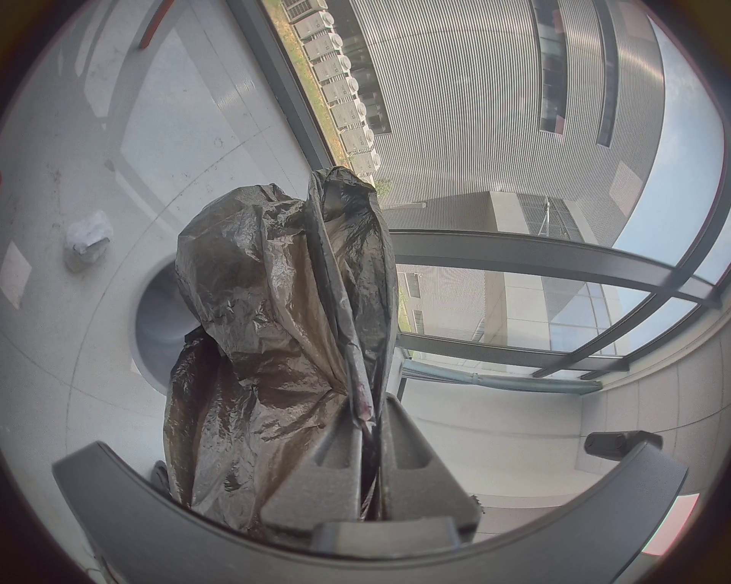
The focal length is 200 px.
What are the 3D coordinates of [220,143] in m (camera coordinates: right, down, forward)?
(-0.373, -0.385, 0.359)

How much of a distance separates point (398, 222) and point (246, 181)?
684mm

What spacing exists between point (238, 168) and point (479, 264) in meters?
0.92

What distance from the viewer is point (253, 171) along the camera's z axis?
476 mm

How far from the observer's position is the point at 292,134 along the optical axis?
563 mm

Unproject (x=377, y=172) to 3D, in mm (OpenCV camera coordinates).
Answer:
(49, -488, 728)

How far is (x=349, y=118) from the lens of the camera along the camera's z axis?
0.56 meters

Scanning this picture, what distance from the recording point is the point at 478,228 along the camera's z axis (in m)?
0.82

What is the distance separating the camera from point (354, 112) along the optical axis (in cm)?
53.7

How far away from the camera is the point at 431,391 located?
2.54 metres

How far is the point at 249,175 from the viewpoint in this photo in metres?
0.47

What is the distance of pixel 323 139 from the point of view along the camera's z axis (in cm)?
63.7

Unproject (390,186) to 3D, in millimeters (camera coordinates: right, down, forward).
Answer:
(107, -448, 774)

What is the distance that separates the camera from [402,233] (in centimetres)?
94.3

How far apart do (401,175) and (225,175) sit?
0.62 metres

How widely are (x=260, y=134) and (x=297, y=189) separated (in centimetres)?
23.5
